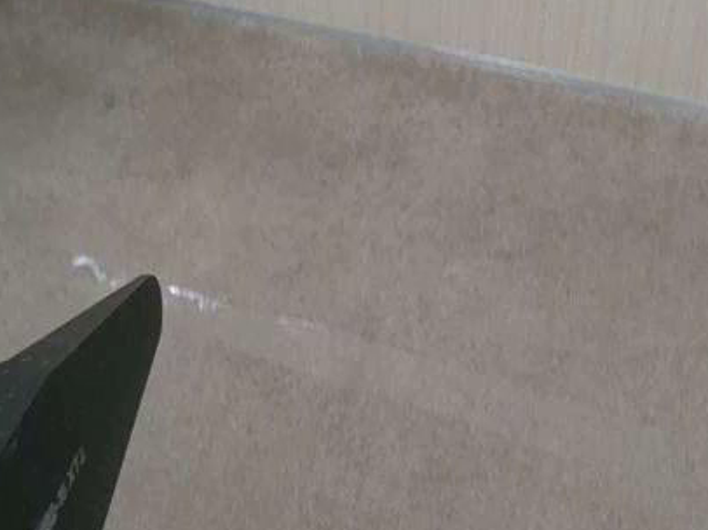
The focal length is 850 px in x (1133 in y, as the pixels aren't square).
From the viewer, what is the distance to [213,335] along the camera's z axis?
71.7cm

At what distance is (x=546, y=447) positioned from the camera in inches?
24.83

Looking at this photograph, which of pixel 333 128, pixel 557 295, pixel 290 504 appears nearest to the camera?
pixel 290 504

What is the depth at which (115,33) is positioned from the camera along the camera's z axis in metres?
1.070

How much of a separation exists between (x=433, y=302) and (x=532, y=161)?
216 millimetres

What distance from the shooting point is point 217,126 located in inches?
36.79

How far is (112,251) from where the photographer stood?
0.791m

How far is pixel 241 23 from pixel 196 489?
0.593 metres

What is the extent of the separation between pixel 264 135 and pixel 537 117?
0.996ft

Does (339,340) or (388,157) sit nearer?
(339,340)

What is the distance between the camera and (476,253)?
78.9 centimetres

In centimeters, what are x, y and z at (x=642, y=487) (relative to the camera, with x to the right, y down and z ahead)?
(21.1, 12.2, 60.3)

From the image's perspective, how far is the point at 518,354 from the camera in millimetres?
698

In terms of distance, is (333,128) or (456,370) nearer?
(456,370)

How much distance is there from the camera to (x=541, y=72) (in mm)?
1013

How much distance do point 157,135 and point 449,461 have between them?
1.496ft

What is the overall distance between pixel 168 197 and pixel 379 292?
23.1 cm

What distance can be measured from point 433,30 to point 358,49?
9.4 centimetres

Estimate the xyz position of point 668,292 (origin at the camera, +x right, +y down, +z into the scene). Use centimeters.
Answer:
(28.6, 1.8, 74.7)

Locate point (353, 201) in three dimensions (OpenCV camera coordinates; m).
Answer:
(0.001, -0.047, 0.842)

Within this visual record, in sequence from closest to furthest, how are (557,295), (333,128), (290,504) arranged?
(290,504) < (557,295) < (333,128)

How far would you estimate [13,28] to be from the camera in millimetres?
1072

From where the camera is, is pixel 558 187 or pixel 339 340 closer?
pixel 339 340
